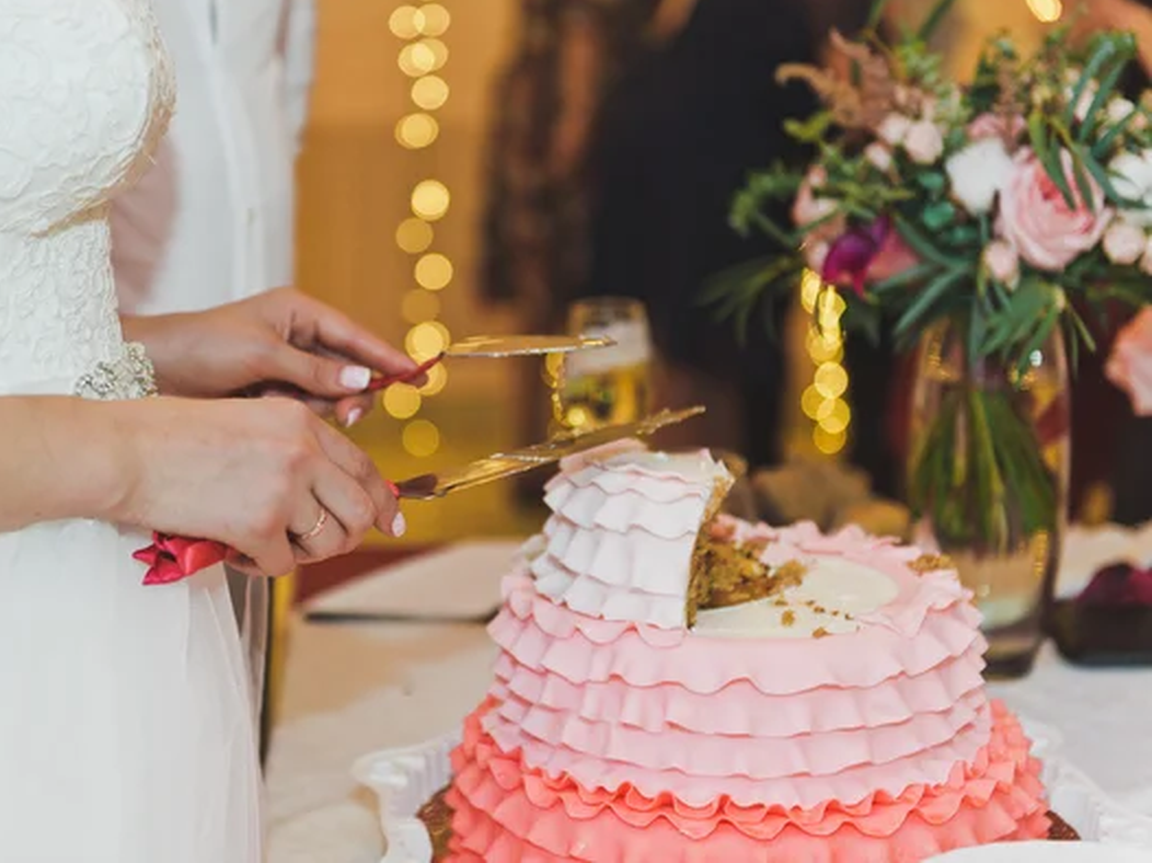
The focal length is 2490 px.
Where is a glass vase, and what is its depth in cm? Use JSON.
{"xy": [995, 480], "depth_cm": 174.8}
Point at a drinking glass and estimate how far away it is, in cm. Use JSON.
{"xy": [605, 366], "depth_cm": 198.5}
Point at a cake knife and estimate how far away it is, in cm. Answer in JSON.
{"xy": [415, 489], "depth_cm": 136.5}
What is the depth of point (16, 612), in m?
1.293
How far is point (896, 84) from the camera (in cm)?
172.2
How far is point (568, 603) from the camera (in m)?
1.370
